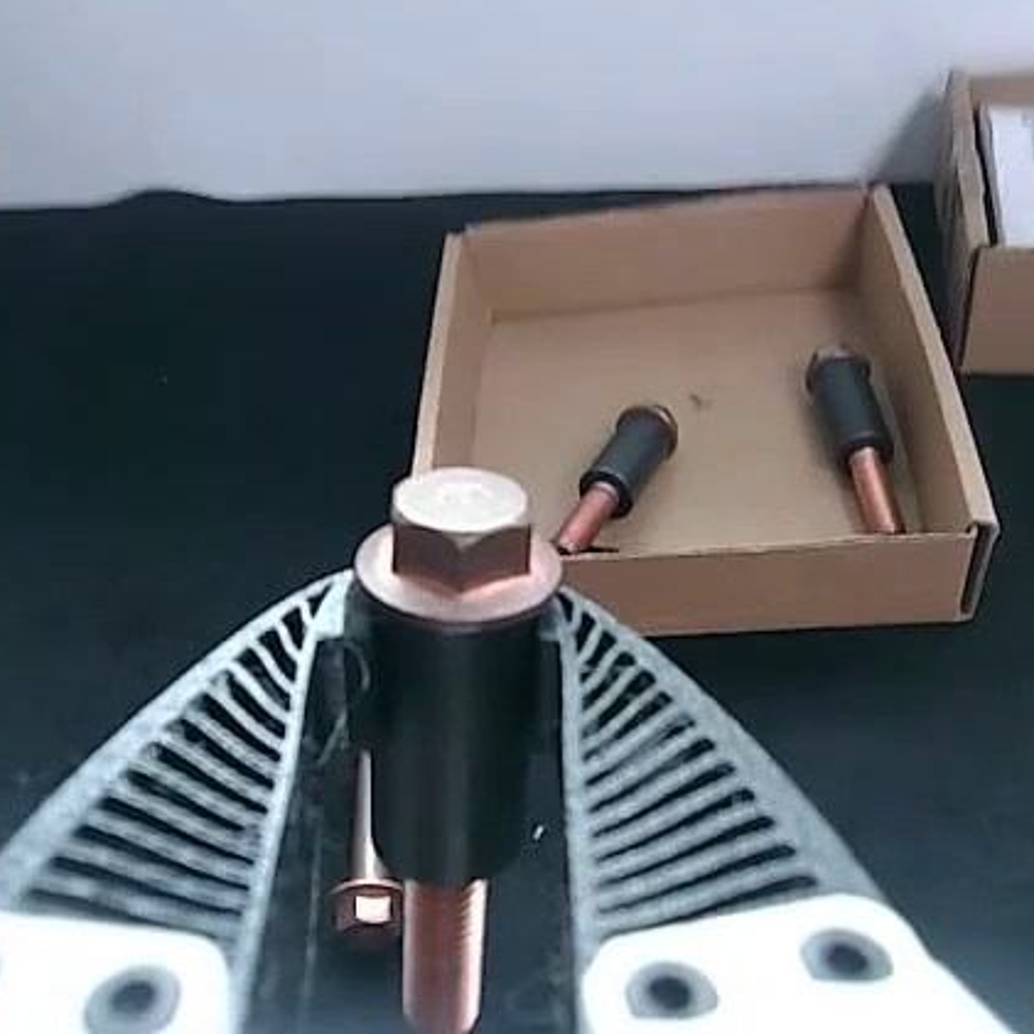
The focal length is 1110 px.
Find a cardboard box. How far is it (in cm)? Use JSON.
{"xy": [691, 308], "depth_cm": 41.4}
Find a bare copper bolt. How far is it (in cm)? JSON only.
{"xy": [369, 900], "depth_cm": 26.7}
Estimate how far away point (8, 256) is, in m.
0.537
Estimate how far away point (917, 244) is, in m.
0.421
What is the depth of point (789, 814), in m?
0.092
